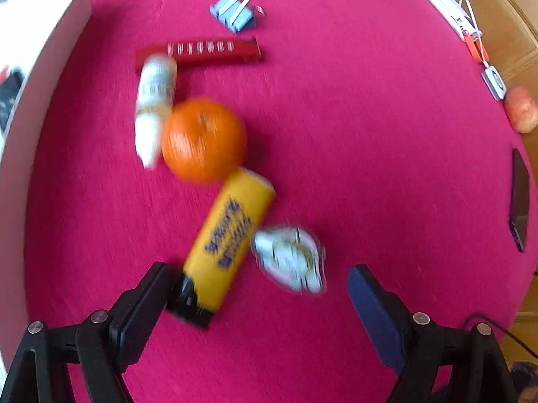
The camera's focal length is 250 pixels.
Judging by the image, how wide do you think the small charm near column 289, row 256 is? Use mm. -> roughly 32 mm
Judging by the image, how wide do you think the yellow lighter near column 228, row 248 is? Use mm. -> roughly 24 mm
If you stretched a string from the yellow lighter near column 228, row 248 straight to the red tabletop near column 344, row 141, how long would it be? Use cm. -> Around 10.0 cm, point to point.
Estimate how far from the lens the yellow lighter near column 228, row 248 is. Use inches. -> The yellow lighter near column 228, row 248 sits about 4.4 in away.
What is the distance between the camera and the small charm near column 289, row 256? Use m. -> Its depth is about 0.116 m.
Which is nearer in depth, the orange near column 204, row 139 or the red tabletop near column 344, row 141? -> The orange is closest.
